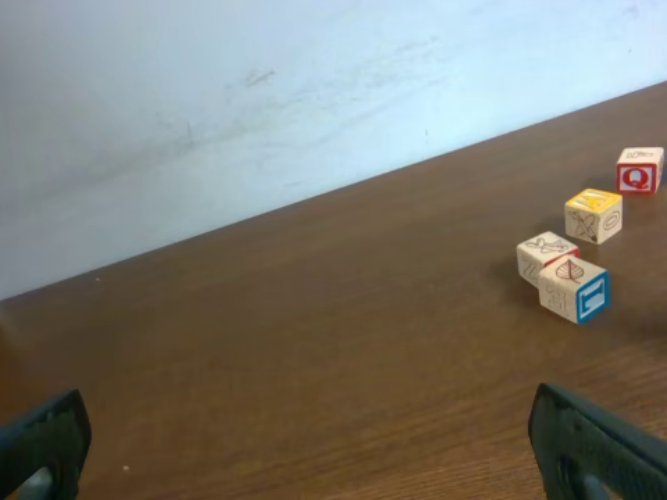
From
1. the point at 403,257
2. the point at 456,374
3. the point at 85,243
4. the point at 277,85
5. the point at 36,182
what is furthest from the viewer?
the point at 85,243

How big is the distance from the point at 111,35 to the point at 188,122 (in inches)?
5.20

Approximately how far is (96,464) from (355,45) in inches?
20.27

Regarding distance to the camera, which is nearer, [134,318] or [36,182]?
[134,318]

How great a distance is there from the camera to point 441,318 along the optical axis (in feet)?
1.166

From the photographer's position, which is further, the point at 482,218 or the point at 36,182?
the point at 36,182

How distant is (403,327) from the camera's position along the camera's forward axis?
0.360 m

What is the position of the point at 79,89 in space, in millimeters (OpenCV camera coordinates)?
(-322, -204, 556)

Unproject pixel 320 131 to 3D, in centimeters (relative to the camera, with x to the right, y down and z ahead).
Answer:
(-1.8, -15.8, 60.1)

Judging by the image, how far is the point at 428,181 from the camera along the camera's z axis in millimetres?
565

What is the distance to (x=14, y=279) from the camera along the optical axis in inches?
26.51

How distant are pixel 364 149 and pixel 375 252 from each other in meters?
0.205

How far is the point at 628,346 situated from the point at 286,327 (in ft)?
0.837

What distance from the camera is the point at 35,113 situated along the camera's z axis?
565 millimetres

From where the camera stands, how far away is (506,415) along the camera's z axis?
0.270 meters

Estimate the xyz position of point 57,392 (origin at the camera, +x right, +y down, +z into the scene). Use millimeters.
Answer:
(-272, 140, 429)

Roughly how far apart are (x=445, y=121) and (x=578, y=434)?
0.575 meters

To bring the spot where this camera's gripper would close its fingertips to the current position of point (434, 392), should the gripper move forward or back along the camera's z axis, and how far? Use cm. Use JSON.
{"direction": "forward", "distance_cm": 20.5}

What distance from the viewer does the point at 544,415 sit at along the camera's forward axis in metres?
0.090

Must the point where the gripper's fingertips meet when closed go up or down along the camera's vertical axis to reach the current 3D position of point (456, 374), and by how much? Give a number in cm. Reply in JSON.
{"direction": "down", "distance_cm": 5.0}

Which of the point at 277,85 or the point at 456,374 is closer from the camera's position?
the point at 456,374

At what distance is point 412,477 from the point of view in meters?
0.255

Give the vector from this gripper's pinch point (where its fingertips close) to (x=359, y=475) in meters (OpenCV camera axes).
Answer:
(0.020, 0.099, 0.170)

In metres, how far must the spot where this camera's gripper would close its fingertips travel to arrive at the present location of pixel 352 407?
0.226

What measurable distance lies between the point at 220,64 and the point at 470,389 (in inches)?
18.62

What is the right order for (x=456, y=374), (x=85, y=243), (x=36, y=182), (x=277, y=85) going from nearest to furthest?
1. (x=456, y=374)
2. (x=277, y=85)
3. (x=36, y=182)
4. (x=85, y=243)

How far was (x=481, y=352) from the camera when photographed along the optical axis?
316mm
